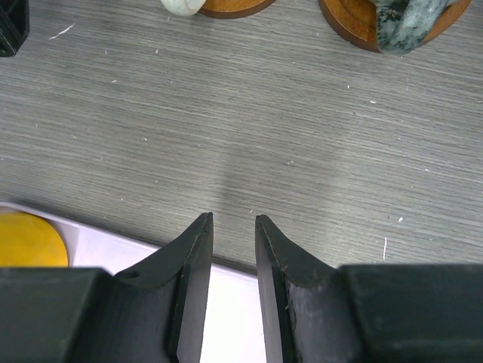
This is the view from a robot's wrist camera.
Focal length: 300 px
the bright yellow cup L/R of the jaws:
left
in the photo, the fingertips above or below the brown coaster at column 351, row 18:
below
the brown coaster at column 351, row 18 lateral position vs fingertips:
83 mm right
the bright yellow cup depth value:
215 mm
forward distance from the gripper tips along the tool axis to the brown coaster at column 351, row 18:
143 mm
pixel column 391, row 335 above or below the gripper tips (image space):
below
